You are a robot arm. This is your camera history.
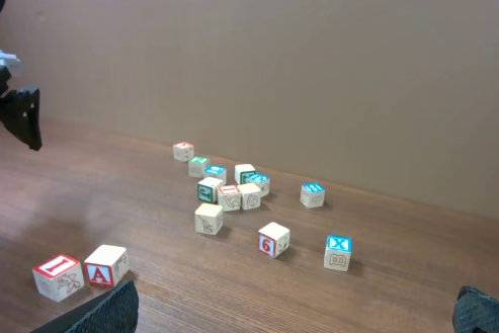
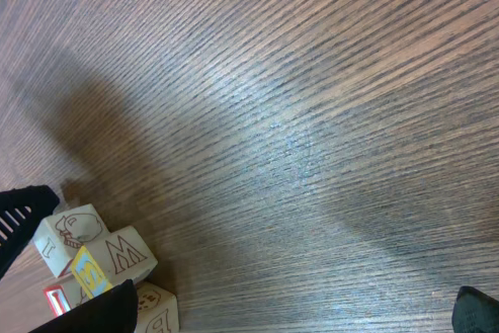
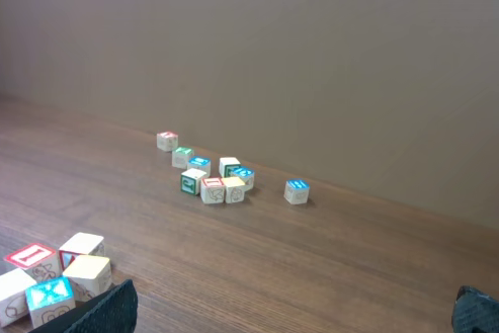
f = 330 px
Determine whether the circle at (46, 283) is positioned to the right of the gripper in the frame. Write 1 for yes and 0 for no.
0
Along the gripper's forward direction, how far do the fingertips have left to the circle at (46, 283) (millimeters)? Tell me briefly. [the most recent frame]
143 mm in the pointing direction.
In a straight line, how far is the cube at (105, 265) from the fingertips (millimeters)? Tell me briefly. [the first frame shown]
approx 310 mm
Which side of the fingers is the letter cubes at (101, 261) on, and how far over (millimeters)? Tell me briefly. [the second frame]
104 mm left, approximately.
